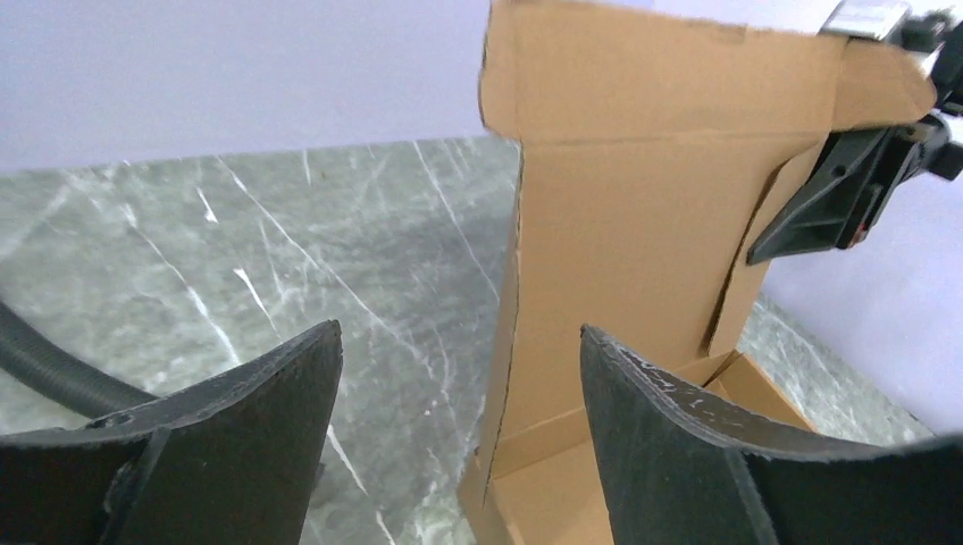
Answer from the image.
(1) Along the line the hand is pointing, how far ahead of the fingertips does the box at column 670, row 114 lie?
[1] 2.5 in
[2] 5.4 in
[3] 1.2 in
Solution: [2]
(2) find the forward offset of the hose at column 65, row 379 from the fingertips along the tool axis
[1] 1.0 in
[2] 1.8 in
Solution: [2]
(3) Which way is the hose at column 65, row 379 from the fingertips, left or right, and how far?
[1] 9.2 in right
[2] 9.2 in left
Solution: [2]
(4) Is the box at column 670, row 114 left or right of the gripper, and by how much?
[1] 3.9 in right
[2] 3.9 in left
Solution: [1]
